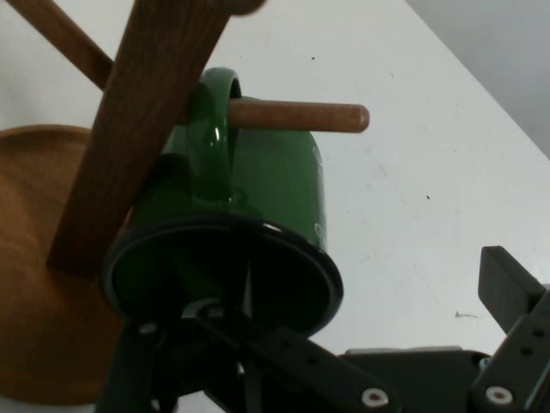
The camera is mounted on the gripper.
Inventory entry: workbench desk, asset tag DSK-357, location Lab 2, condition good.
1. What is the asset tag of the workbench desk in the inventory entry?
DSK-357
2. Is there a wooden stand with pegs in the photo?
Yes, there is a wooden stand with pegs.
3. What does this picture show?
A green mug with a dark rim hangs by its handle from a peg on a wooden stand, with black gripper parts in the foreground.
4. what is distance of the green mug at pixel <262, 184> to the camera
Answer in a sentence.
In this image, the depth of the green mug at pixel <262, 184> is roughly 17.3 cm.
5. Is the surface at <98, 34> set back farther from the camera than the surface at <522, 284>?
Yes.
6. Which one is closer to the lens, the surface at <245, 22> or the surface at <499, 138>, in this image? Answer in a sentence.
Comparing how far the surface at <245, 22> and the surface at <499, 138> are from the camera, the nearer is the surface at <245, 22>.
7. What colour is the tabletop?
White
